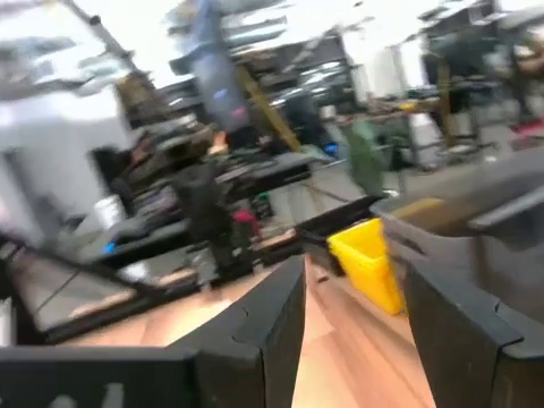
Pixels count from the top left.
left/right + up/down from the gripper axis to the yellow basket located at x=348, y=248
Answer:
1.5 cm right / 13.4 cm down
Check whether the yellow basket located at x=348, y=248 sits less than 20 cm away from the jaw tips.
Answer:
Nope
